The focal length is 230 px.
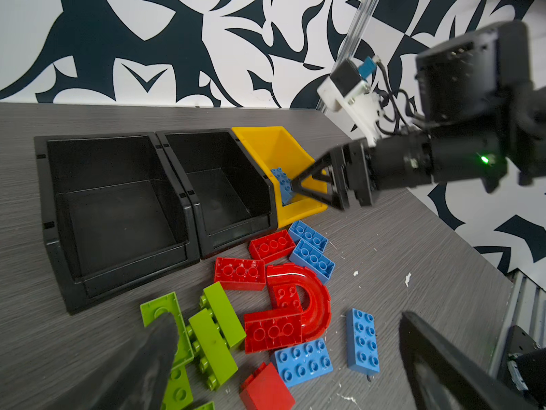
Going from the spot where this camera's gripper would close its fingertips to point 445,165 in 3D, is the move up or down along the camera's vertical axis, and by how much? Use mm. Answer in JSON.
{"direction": "up", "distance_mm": 82}

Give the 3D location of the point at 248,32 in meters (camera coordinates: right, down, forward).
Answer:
(-0.059, -0.406, 0.565)

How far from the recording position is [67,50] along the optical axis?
42.7cm

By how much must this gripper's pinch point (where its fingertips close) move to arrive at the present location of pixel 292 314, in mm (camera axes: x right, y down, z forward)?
(19, 69, 170)

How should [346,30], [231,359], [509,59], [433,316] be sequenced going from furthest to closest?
[346,30], [433,316], [231,359], [509,59]

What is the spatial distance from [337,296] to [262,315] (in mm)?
138

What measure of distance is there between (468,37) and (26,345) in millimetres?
452

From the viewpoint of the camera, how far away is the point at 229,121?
607 millimetres

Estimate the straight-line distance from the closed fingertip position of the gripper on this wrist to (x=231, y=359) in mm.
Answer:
169

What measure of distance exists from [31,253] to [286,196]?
12.92 inches

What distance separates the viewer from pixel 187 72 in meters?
0.549

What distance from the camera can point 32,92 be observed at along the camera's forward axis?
1.450 ft

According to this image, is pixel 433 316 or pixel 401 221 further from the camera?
pixel 401 221

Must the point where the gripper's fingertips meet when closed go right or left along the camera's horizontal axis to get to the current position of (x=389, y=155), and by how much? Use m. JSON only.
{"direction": "right", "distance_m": 0.119}

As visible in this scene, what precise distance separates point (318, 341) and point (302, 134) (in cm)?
53.5

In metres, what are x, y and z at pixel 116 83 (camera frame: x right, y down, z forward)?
(-0.330, -0.241, 0.493)

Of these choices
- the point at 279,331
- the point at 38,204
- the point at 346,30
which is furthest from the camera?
the point at 346,30

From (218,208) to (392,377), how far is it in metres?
0.331

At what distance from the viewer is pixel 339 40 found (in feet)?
2.375

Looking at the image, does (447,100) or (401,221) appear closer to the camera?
(447,100)

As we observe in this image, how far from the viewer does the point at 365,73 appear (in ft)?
0.791

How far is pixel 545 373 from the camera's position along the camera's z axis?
1.001 feet

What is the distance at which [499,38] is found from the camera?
0.159 m

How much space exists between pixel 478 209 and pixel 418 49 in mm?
441

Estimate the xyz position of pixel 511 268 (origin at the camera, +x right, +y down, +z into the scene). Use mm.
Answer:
(598, 149, 547)

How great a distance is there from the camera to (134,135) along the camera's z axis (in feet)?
1.067
